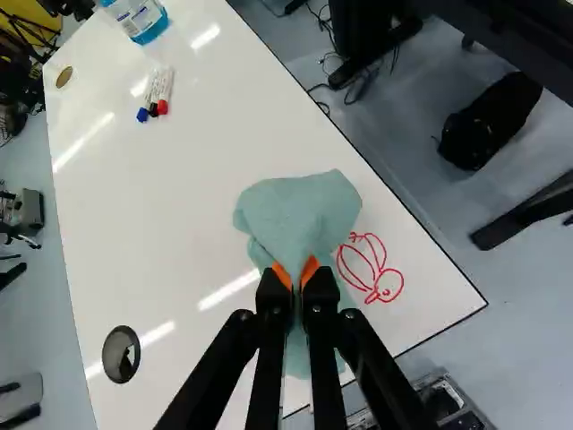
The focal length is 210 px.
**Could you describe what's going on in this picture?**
A black gripper with orange tips is holding a cloth over a glossy white table. Beside the cloth is a simple line drawing, and some markers and a container of liquid sit farther away. The floor around the table is grey, with cables and dark equipment on it.

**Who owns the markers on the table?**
The photo can't show that.

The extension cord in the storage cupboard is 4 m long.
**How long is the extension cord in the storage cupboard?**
The extension cord is 4 m long.

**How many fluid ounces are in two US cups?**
Two US cups hold 16 US fluid ounces.

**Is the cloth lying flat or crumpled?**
It's crumpled.

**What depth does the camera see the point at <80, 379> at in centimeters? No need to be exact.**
120cm

